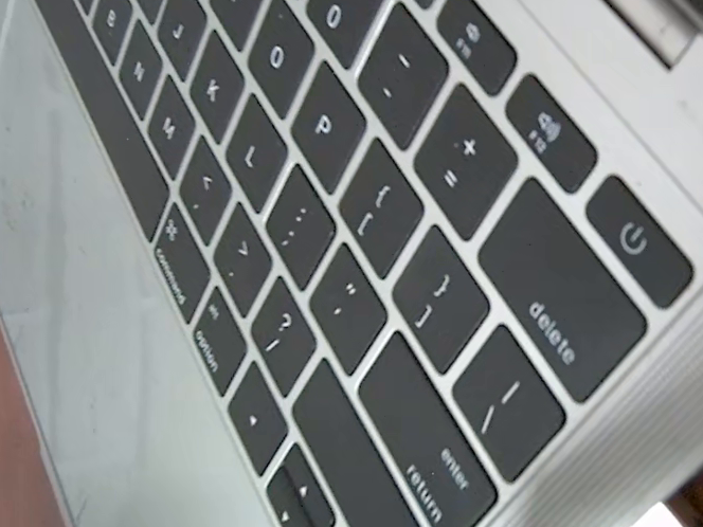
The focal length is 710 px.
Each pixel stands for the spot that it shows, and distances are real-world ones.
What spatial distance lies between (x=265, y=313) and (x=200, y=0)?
69 mm

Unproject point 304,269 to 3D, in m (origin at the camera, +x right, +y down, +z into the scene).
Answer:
(-0.007, 0.001, 0.151)

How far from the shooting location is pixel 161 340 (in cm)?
20.3

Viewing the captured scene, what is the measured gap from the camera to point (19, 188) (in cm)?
27.9

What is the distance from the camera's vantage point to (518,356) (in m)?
0.107

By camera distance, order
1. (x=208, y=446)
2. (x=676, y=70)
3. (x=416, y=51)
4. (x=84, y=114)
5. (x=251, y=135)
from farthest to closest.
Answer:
(x=84, y=114) > (x=208, y=446) > (x=251, y=135) > (x=416, y=51) > (x=676, y=70)

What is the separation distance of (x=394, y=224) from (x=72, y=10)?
0.148 m

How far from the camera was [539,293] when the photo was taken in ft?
0.336

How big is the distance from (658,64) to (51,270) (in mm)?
216

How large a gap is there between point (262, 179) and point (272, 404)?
0.044 m

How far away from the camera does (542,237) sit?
3.99 inches

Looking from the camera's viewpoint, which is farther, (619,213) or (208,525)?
(208,525)

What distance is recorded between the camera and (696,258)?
82 mm

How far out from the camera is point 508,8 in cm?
10.4

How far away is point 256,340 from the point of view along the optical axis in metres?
0.167

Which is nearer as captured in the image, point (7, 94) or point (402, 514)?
point (402, 514)

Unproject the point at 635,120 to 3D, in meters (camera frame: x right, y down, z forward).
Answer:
(0.037, -0.018, 0.087)

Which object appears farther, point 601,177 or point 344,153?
point 344,153

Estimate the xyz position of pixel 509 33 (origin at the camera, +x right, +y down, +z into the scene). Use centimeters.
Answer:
(2.3, -3.2, 10.4)

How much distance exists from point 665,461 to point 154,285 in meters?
0.146

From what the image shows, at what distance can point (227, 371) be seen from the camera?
17.7 centimetres

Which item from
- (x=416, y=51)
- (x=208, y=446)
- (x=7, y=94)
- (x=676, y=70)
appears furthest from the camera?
(x=7, y=94)
